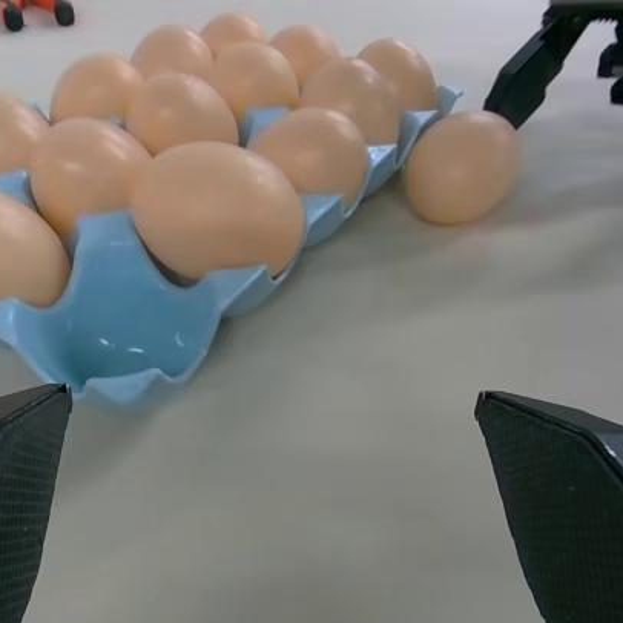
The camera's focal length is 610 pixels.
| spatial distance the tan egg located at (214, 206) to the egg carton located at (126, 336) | 4.0 cm |
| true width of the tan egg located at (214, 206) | 4.4 cm |
